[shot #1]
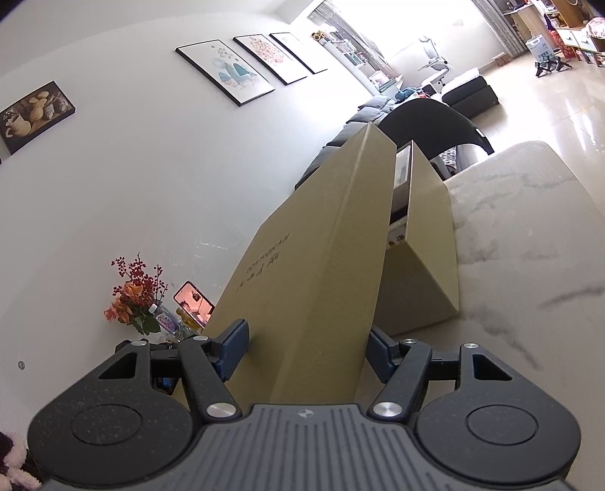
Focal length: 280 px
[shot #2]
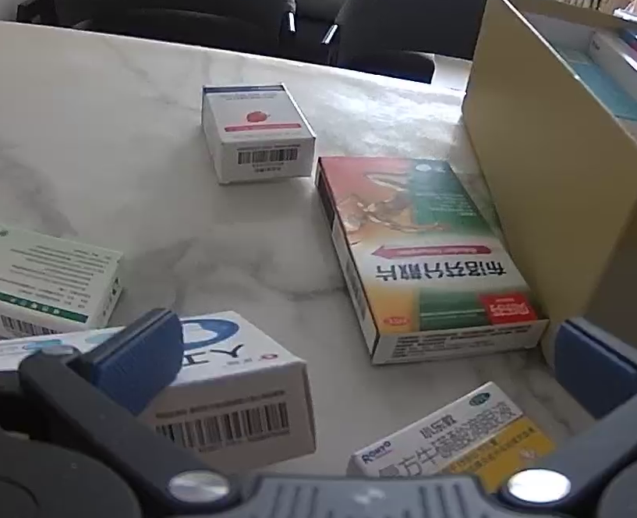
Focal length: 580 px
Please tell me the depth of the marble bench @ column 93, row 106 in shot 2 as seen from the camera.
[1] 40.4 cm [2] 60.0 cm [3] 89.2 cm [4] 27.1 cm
1
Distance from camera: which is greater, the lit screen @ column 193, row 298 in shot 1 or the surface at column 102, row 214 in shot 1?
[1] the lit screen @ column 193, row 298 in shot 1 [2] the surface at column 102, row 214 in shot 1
2
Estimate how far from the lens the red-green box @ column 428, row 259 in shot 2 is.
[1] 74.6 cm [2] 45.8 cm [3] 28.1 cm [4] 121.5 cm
3
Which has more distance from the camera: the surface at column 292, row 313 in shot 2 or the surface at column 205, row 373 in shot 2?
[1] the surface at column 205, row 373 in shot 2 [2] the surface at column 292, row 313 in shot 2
2
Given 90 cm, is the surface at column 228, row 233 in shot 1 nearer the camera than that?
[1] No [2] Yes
1
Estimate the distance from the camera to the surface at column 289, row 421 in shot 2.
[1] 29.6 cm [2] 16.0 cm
2
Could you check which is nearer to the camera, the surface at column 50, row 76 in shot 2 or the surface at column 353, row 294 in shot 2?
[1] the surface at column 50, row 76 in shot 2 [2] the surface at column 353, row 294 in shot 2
2
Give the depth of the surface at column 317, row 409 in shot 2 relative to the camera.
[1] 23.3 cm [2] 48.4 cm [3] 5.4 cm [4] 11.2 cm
1
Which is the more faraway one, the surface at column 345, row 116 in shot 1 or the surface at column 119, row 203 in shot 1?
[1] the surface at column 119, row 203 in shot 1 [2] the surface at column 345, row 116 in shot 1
2
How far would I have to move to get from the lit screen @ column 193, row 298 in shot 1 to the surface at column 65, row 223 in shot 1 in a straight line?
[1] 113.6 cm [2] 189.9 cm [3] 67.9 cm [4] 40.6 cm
3
